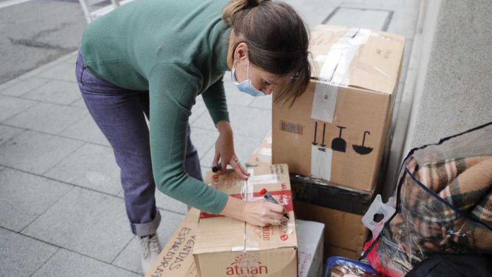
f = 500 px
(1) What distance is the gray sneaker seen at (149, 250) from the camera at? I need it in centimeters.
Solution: 190.1cm.
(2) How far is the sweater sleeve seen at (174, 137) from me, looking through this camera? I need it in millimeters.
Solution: 1311mm.
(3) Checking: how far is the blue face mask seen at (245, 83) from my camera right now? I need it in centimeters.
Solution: 134.8cm.
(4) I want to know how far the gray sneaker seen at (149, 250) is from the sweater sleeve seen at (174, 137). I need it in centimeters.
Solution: 75.1cm.
